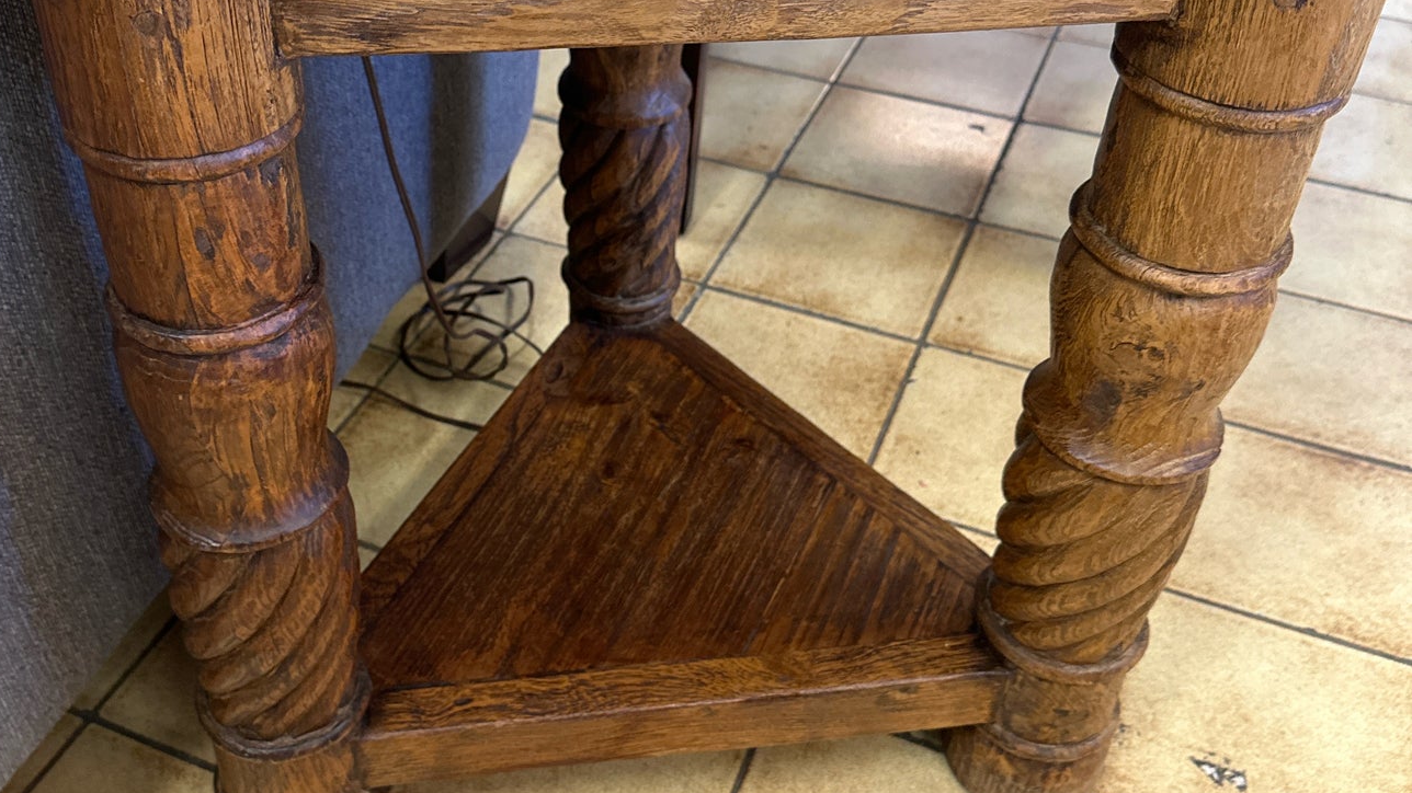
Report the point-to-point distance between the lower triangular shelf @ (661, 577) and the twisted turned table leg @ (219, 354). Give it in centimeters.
distance from the lower triangular shelf @ (661, 577) to the twisted turned table leg @ (219, 354) is roughly 38.0 centimeters

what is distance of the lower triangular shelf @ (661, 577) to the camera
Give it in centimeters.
Seen from the camera, the lower triangular shelf @ (661, 577) lies at a depth of 117.8 centimeters.

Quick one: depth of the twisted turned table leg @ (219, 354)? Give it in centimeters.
The range from the camera to the twisted turned table leg @ (219, 354) is 88.7 centimeters.

